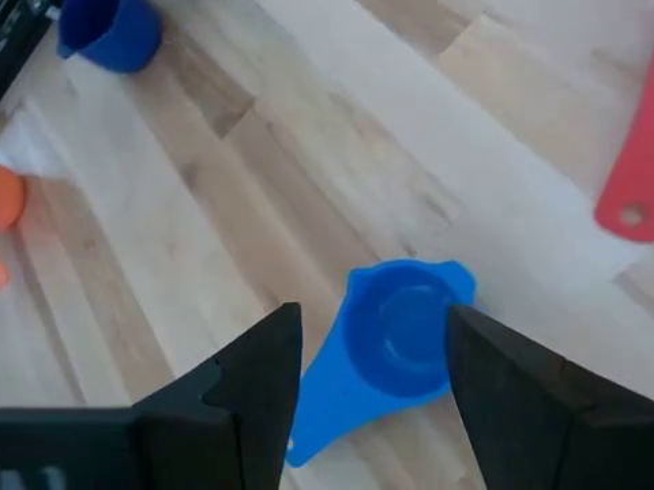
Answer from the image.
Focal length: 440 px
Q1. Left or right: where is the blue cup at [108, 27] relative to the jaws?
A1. left

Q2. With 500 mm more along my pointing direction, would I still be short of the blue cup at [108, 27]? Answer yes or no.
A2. no

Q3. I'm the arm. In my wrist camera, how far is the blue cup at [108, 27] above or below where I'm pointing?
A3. 102 mm up

